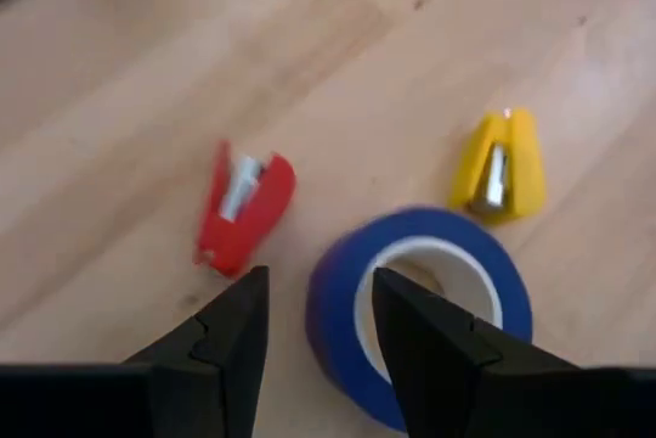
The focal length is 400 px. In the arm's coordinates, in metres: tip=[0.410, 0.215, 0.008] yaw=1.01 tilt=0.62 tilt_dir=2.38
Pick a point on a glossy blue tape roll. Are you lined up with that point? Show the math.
Glossy blue tape roll: at (340, 302)
Going straight down, the gripper lands at: (324, 286)
Error right in the picture ≈ 0.004 m
Error up in the picture ≈ -0.004 m
Picture right, in the arm's axes = (cos(yaw), sin(yaw)) = (cos(1.01), sin(1.01)) = (0.532, 0.847)
Picture up, in the arm's axes = (-sin(yaw), cos(yaw)) = (-0.847, 0.532)
Move = error right × picture right + error up × picture up = 0.004 × (0.532, 0.847) + (-0.004) × (-0.847, 0.532) = (0.006, 0.001) m
New position = tip + move = (0.410, 0.215) + (0.006, 0.001) = (0.416, 0.216) m
Length of the move = √(0.006² + 0.001²) = 0.006 m
Lined up (within 0.02 m)? 0.006 < 0.02, so yes
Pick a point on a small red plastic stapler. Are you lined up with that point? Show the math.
Small red plastic stapler: at (243, 209)
Going straight down, the gripper lands at: (324, 286)
Error right in the picture ≈ -0.023 m
Error up in the picture ≈ 0.022 m
Picture right, in the arm's axes = (cos(yaw), sin(yaw)) = (cos(1.01), sin(1.01)) = (0.532, 0.847)
Picture up, in the arm's axes = (-sin(yaw), cos(yaw)) = (-0.847, 0.532)
Move = error right × picture right + error up × picture up = -0.023 × (0.532, 0.847) + 0.022 × (-0.847, 0.532) = (-0.031, -0.008) m
New position = tip + move = (0.410, 0.215) + (-0.031, -0.008) = (0.379, 0.207) m
Length of the move = √((-0.031)² + (-0.008)²) = 0.032 m
Lined up (within 0.02 m)? 0.032 ≥ 0.02, so no
